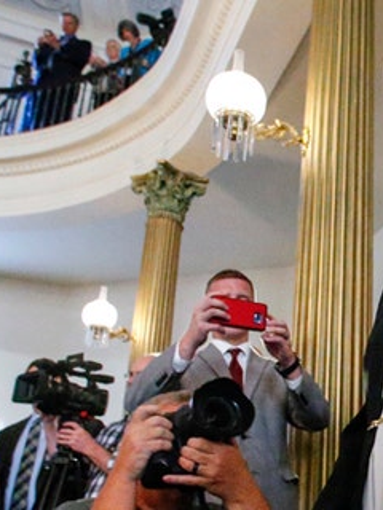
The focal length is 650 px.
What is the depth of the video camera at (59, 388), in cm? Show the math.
Endpoints: (14, 382), (114, 382)
Actual size ≈ 35.4 cm
Size in pixels = 114 − 14 = 100 px
Depth = focal length × actual size ÷ size in pixels = 650 × 35.4 ÷ 100 = 230.1 cm
